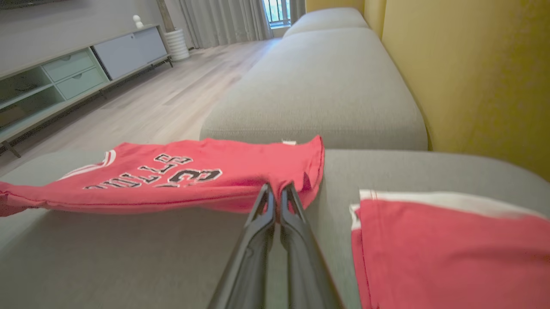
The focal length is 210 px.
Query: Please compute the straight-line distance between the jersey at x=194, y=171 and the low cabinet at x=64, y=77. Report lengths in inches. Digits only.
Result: 87.7
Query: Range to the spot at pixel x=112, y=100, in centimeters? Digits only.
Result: 203.0
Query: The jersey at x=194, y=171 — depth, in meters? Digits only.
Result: 0.266
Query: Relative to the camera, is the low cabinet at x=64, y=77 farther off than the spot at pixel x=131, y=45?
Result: No
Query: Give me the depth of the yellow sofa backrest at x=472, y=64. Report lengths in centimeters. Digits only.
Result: 32.4
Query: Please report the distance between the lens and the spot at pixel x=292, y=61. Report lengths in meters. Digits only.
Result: 0.761
